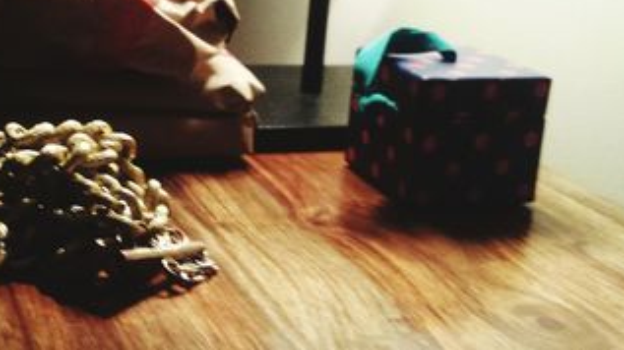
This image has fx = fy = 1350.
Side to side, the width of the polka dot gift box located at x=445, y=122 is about 7.9 cm.
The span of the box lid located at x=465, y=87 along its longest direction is 8.0 cm.
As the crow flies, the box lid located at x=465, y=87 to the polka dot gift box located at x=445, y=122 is 1.9 cm.
